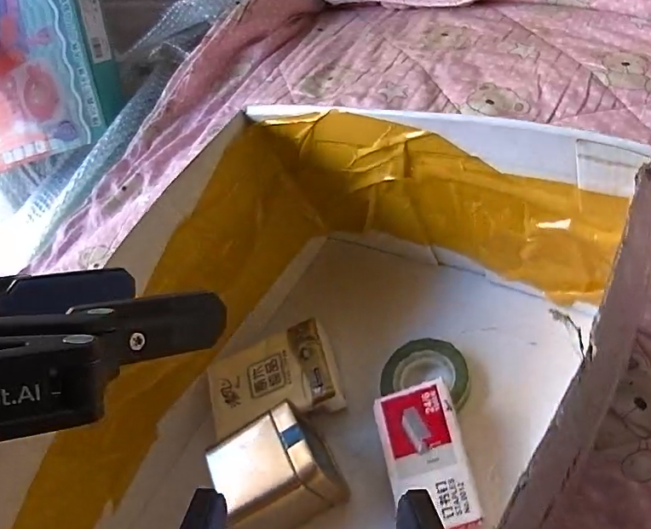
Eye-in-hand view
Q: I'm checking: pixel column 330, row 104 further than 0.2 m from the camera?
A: Yes
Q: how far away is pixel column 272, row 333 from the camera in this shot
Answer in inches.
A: Roughly 13.4 in
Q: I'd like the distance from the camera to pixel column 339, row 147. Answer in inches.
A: Roughly 11.0 in
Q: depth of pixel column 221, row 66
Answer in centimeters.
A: Roughly 60.3 cm
